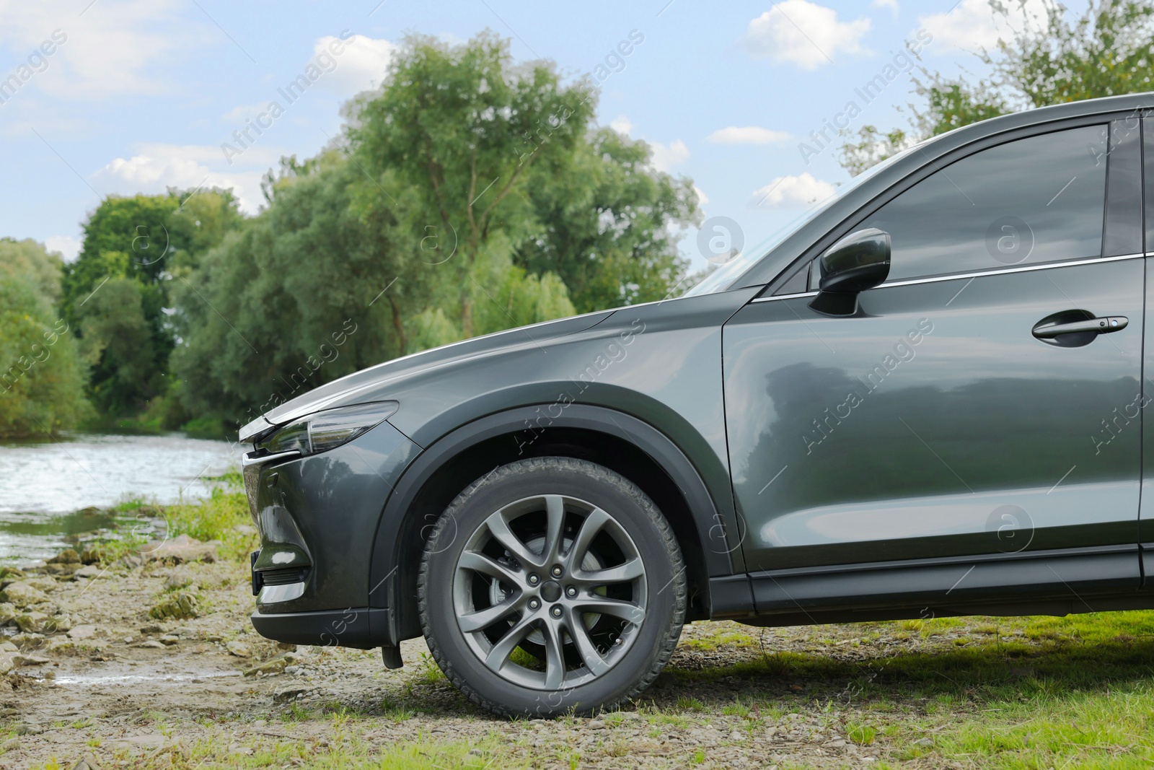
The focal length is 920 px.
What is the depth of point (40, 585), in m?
7.41
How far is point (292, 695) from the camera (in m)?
3.70
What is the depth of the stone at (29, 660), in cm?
471.5
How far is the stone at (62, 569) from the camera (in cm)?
831.6
